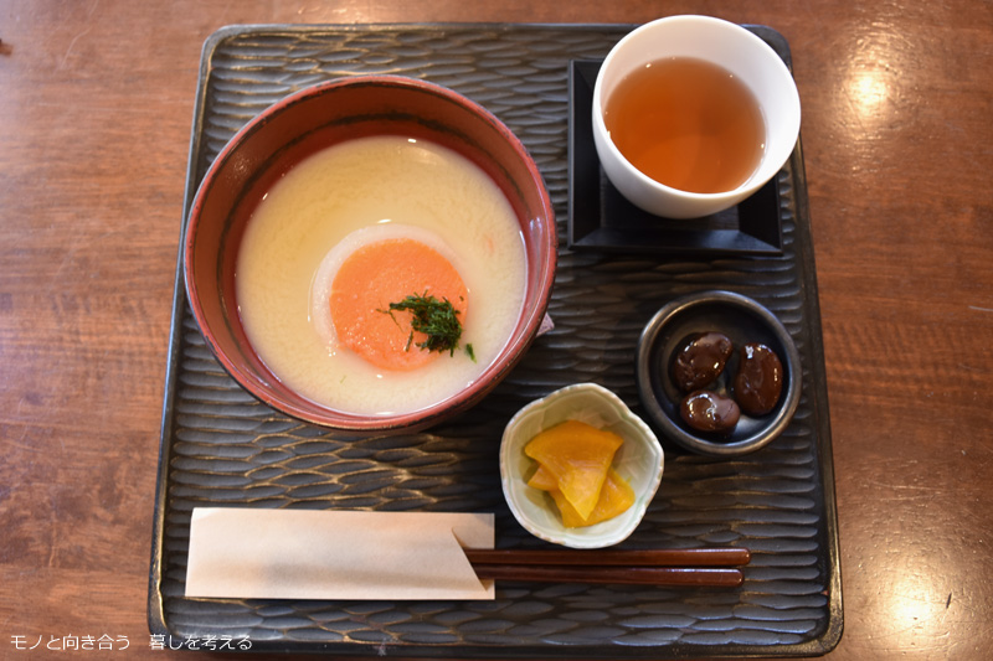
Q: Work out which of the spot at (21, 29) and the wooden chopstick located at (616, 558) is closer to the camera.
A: the wooden chopstick located at (616, 558)
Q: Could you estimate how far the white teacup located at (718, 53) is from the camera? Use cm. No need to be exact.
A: 35cm
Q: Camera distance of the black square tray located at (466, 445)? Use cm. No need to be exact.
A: 34cm
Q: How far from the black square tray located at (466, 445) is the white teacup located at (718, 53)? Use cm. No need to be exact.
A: 20cm
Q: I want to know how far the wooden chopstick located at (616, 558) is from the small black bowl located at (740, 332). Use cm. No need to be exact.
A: 11cm
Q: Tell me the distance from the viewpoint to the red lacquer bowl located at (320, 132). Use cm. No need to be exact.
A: 33cm
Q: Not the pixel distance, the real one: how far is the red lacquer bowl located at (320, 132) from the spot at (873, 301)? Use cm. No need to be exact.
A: 25cm
